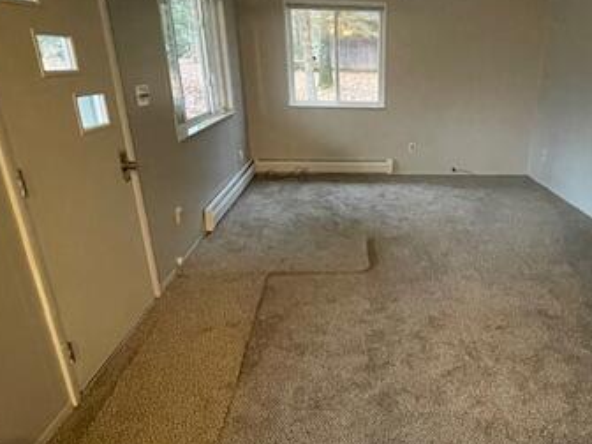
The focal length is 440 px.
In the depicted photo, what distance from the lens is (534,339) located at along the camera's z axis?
2153 mm

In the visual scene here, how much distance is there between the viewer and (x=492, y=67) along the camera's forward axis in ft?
16.8

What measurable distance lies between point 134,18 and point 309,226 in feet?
6.52

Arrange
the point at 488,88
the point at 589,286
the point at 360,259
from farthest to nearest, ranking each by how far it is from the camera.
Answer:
the point at 488,88, the point at 360,259, the point at 589,286

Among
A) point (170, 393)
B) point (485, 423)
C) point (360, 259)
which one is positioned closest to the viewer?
point (485, 423)

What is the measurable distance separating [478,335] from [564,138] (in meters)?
3.34

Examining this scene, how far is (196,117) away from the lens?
4.19 metres

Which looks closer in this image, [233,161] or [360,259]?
[360,259]

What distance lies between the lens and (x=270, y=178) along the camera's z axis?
573 centimetres

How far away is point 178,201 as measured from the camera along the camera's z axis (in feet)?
11.2

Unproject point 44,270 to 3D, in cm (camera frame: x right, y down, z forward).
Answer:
(-92, 20, 197)

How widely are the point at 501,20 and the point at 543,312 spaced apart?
13.1 feet

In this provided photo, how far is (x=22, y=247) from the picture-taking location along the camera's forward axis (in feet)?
6.16

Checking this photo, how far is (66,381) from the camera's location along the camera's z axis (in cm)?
208

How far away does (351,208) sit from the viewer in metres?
4.48

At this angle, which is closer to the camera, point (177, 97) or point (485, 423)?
point (485, 423)

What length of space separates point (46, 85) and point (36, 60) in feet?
0.31

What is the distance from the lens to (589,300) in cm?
246

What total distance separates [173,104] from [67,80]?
4.02 feet

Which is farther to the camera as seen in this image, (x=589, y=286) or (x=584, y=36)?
(x=584, y=36)

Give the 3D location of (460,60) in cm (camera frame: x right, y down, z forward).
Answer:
(204, -196, 517)

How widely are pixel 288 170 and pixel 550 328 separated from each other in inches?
162

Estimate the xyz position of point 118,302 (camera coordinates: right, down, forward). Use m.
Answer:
(-0.86, 0.42, 2.53)
